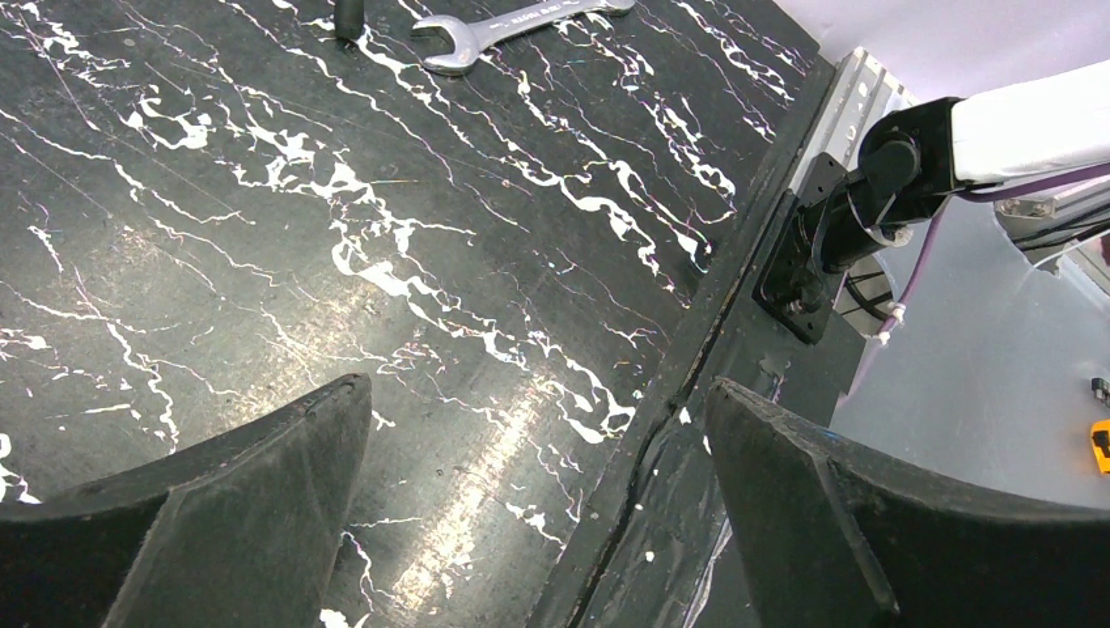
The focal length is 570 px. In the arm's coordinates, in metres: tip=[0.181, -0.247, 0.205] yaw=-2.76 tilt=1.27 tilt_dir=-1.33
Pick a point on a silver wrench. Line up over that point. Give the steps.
Silver wrench: pixel (471, 38)
Spot straight below the gripper: (403, 464)
Gap right in the picture: about 0.020 m
Gap up in the picture: about 0.305 m
Picture right, in the arm's axes = (cos(yaw), sin(yaw)) = (cos(-2.76), sin(-2.76)) = (-0.928, -0.372)
Picture up, in the arm's axes = (-sin(yaw), cos(yaw)) = (0.372, -0.928)
Move = gap right * picture right + gap up * picture up = 0.020 * (-0.928, -0.372) + 0.305 * (0.372, -0.928) = (0.095, -0.290) m
Target = tip + move = (0.181, -0.247) + (0.095, -0.290) = (0.276, -0.537) m
Length of the move = sqrt(0.095^2 + (-0.290)^2) = 0.305 m
Lined up to begin with (within 0.02 m)? 0.305 >= 0.02, so no
